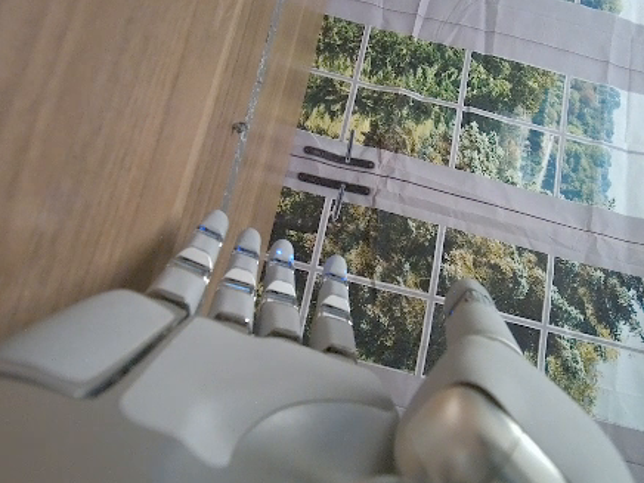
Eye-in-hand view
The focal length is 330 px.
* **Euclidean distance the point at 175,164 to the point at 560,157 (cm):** 67.2
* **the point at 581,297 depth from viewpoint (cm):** 54.2
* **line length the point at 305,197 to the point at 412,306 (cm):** 24.7
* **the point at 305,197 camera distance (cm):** 56.3
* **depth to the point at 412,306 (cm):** 52.9
